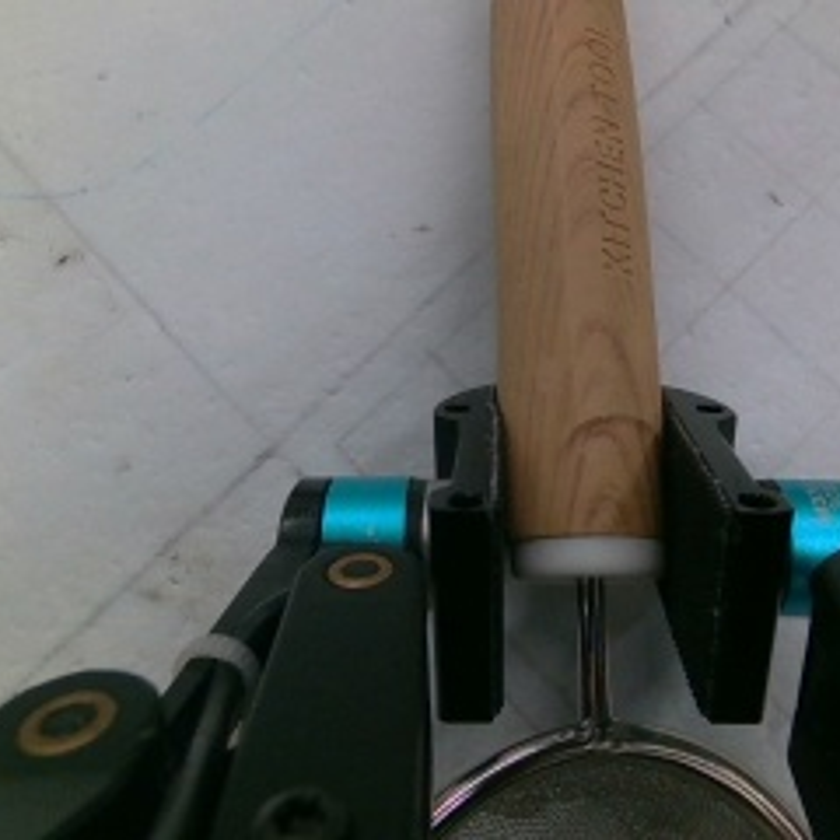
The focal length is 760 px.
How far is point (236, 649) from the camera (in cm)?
6.4
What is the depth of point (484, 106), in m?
0.125
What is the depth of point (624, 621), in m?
0.102
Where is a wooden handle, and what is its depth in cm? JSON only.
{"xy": [579, 341], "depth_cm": 8.5}
